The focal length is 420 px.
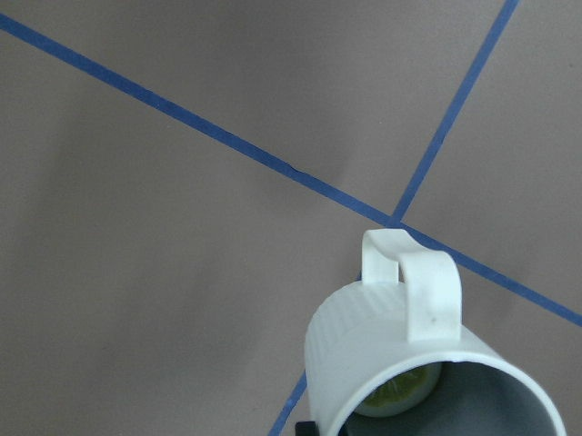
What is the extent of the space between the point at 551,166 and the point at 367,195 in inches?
6.48

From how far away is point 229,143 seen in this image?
33.1 centimetres

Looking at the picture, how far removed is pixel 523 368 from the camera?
0.40m

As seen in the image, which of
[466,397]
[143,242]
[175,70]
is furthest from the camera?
[143,242]

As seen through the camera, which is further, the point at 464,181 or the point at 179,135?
the point at 464,181

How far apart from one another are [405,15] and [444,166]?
124mm

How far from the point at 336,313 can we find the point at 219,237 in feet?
0.56

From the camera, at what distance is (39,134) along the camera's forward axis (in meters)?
0.31

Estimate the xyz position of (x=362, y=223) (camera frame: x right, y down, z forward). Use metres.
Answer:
(0.060, 0.003, 0.356)

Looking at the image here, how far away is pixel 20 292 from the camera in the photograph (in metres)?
0.33

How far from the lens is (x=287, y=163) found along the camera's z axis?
0.34 m

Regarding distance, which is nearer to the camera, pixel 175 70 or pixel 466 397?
pixel 466 397

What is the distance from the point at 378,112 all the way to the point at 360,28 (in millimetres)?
65

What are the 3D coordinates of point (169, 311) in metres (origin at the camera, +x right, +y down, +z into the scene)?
(-0.101, 0.075, 0.349)

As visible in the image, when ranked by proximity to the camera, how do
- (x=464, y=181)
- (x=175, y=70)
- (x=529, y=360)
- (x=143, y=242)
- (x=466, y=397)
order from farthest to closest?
(x=529, y=360), (x=464, y=181), (x=143, y=242), (x=175, y=70), (x=466, y=397)

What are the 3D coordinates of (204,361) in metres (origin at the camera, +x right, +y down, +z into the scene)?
(-0.074, 0.120, 0.361)

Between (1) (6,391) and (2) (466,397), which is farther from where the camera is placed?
(1) (6,391)

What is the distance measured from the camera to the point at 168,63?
1.032 ft

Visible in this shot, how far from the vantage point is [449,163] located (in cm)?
35.5

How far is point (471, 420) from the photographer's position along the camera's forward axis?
179 millimetres

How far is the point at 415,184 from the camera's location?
13.97 inches

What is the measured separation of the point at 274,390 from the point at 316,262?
12.2 cm

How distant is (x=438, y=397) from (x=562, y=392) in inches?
11.75
